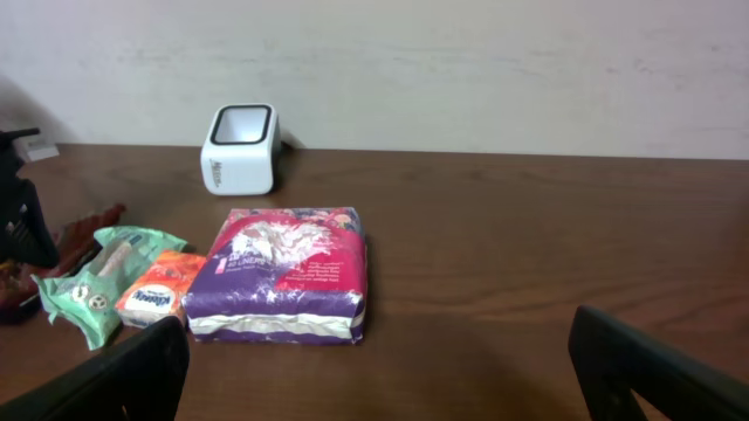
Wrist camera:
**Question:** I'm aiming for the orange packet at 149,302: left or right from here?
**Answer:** left

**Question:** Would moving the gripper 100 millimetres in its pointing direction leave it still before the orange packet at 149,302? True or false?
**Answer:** True

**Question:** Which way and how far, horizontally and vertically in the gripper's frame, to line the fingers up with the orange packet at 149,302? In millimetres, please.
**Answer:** left 169, down 112

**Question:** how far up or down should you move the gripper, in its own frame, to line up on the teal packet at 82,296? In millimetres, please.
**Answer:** down 110

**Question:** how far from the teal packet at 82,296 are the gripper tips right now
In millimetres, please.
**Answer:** 296

